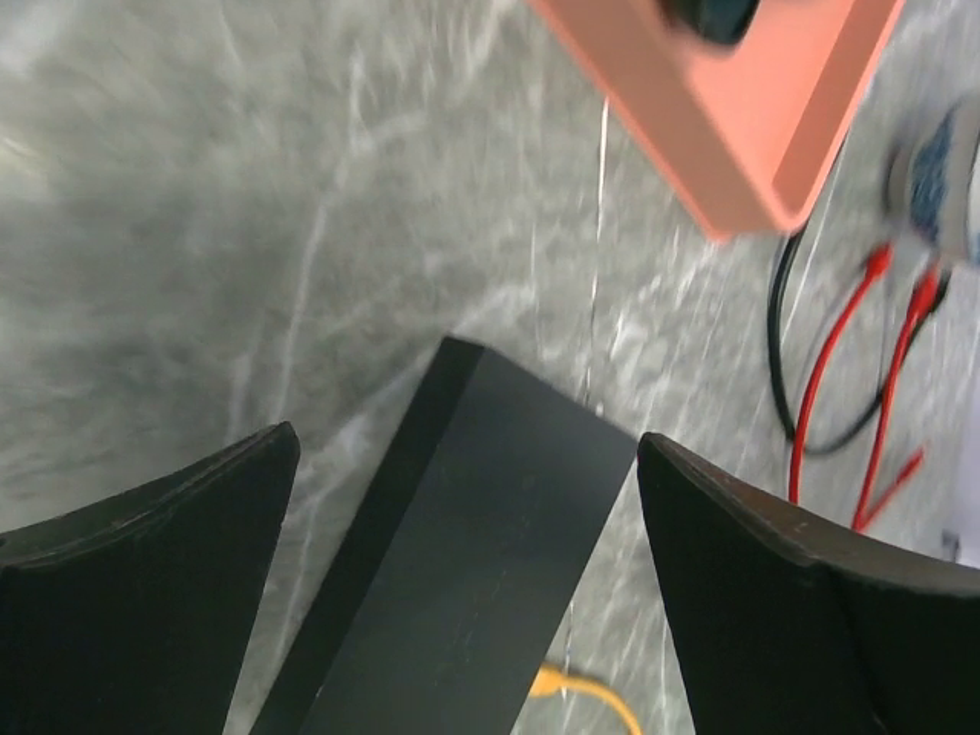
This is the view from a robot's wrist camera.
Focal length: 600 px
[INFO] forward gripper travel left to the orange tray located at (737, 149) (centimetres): 13.9
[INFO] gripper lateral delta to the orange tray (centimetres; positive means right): 10.3
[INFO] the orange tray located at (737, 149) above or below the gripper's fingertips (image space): above
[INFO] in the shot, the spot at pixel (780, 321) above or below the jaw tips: above
